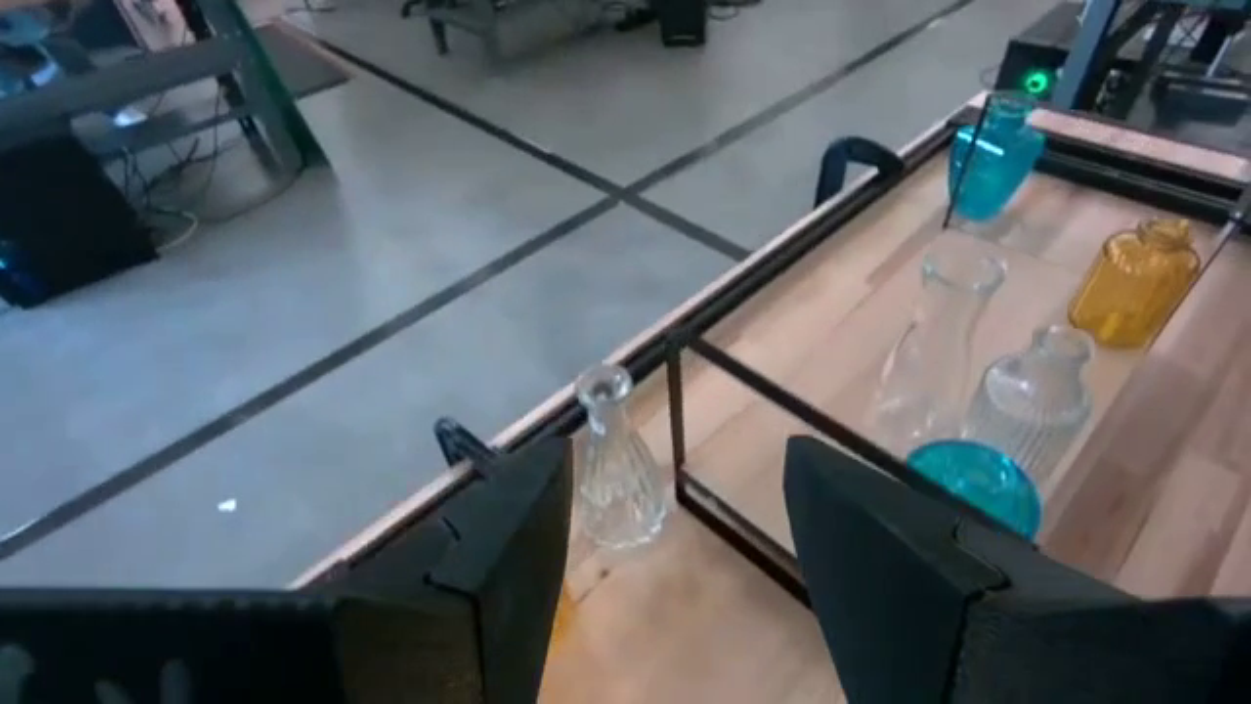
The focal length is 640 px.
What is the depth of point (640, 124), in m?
2.89
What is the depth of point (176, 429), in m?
1.74
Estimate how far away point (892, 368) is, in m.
0.45
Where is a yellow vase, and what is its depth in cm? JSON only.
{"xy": [1144, 272], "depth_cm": 45.8}
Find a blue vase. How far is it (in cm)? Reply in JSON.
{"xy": [1009, 139], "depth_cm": 65.0}
